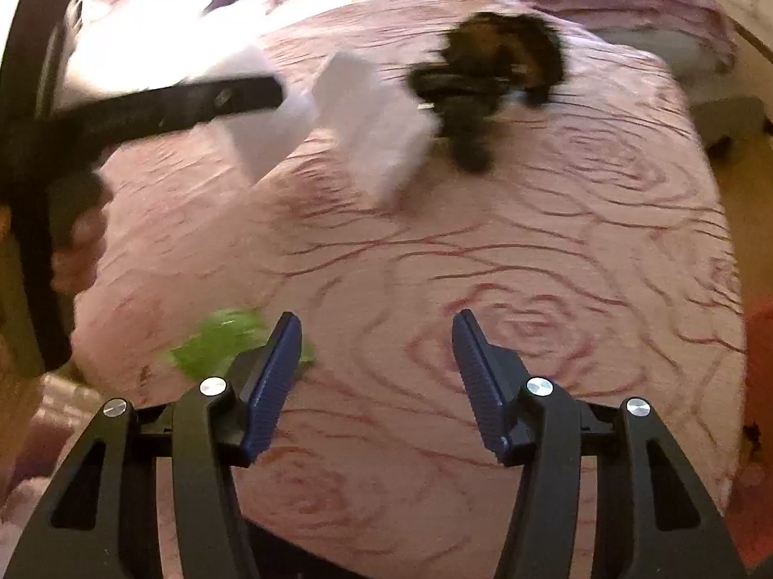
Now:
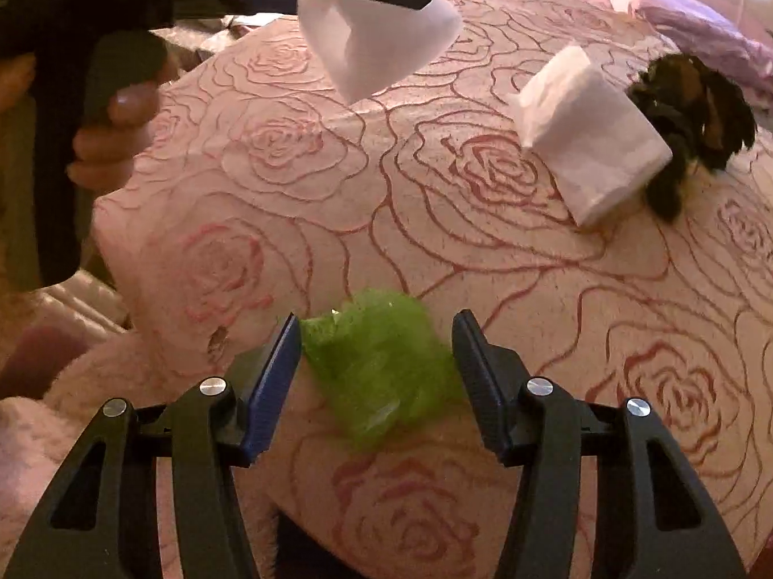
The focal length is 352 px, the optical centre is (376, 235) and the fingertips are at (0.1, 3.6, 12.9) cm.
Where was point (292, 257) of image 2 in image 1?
[178, 304]
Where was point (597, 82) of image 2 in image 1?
[362, 83]
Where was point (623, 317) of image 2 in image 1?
[437, 273]
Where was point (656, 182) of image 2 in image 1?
[452, 145]
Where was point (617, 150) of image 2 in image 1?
[394, 134]
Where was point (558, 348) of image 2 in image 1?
[374, 316]
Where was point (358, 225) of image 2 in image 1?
[215, 267]
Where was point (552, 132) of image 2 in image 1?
[344, 139]
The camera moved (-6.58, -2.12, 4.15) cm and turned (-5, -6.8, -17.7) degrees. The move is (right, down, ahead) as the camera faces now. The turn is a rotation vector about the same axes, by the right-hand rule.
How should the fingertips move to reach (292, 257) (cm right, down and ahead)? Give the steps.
Match in image 1: (178, 304)
Lens distortion: too large to triangulate
Depth ≈ 16.7 cm
Right of the camera = (x - centre x) * depth / focal length = (292 - 376) * 16.7 / 352 = -4.0 cm
Down from the camera = (y - centre y) * depth / focal length = (257 - 235) * 16.7 / 352 = 1.0 cm
Offset = (right, down, depth) - fingertips = (-4.0, 1.0, 16.7) - (0.1, 3.6, 12.9) = (-4.1, -2.6, 3.8) cm
If I closed now, would that point be between the fingertips? no
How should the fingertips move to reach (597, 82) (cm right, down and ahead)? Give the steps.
Match in image 1: (362, 83)
Lens distortion: too large to triangulate
Depth ≈ 13.3 cm
Right of the camera ≈ 10.7 cm
Down from the camera ≈ -7.4 cm
Offset = (right, down, depth) - fingertips = (10.7, -7.4, 13.3) - (0.1, 3.6, 12.9) = (10.6, -11.0, 0.4) cm
If I closed now, would that point be between the fingertips? no
